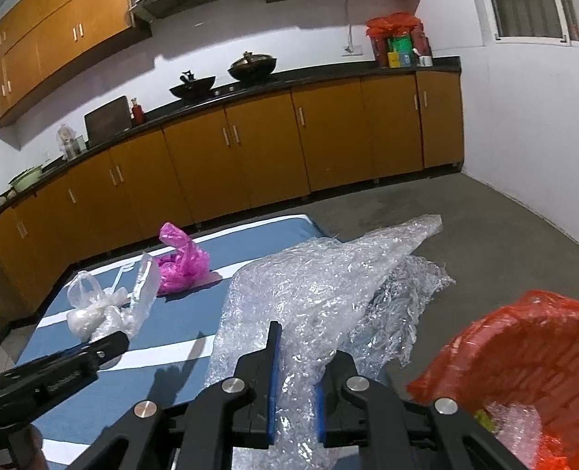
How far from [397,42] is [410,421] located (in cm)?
231.4

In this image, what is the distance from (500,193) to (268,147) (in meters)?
1.497

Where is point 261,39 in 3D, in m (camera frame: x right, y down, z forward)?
(-0.212, -1.462, 1.760)

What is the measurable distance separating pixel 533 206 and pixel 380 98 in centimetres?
111.9

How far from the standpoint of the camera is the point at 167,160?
1.558 m

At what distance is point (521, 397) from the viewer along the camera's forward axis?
22.8cm

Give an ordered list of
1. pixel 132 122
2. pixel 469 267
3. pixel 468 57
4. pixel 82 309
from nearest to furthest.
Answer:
pixel 82 309 → pixel 469 267 → pixel 468 57 → pixel 132 122

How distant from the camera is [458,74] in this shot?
1.475 metres

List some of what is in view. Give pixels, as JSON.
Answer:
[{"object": "trash basket", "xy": [574, 397]}]

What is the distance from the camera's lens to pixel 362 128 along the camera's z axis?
1.620m

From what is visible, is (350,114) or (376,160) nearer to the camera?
(350,114)

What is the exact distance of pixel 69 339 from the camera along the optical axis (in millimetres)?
327

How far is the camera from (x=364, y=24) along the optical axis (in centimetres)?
175.7

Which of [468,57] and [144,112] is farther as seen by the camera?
[144,112]

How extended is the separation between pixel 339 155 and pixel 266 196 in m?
0.509

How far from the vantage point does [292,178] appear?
1.723 metres

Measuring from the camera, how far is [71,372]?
0.372ft

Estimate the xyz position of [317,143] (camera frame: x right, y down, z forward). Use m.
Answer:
(0.163, -0.545, 1.641)
